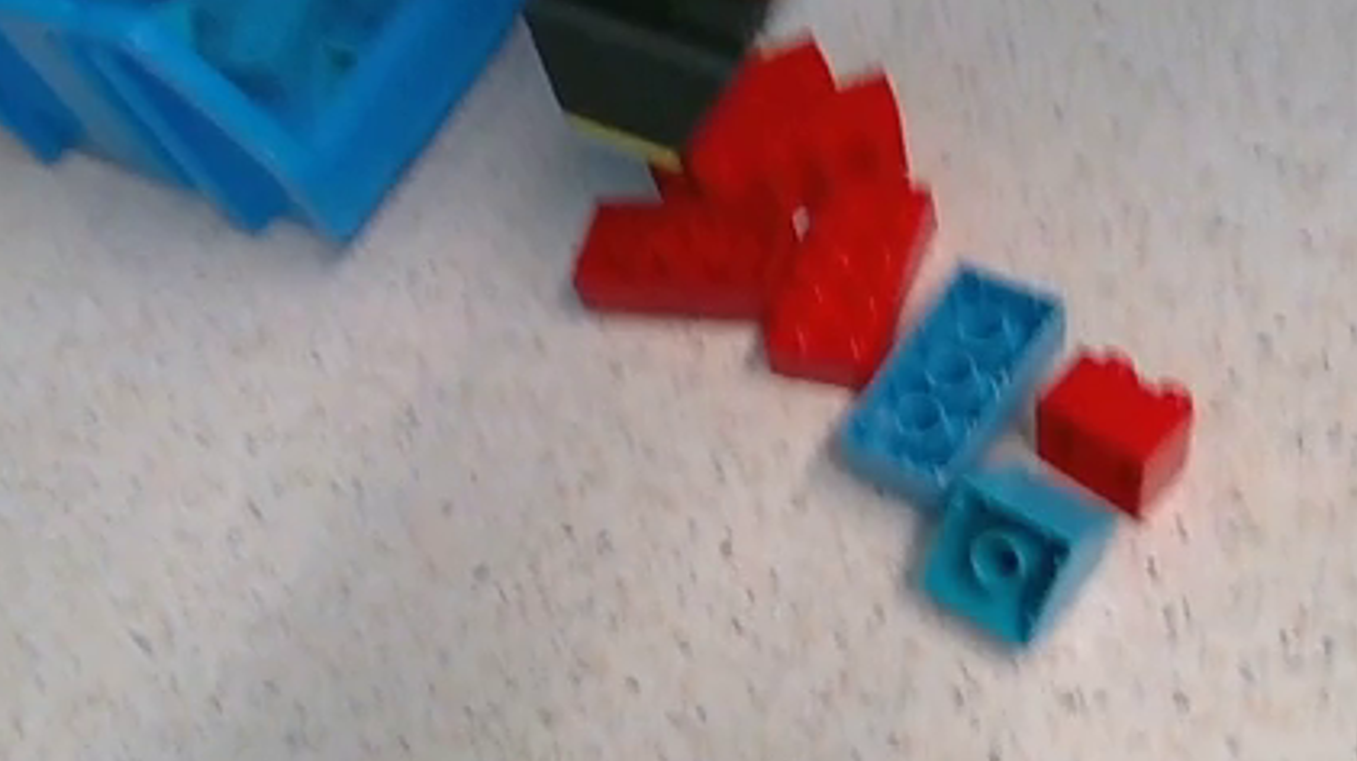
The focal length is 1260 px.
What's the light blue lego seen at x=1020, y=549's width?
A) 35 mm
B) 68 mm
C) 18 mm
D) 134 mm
A)

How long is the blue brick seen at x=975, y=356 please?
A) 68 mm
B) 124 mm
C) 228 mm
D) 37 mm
A)

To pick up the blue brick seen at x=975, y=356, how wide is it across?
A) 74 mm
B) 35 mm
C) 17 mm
B)

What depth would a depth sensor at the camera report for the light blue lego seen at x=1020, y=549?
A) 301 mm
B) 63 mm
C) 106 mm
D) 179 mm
A)

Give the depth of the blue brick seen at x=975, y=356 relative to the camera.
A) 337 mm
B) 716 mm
A)

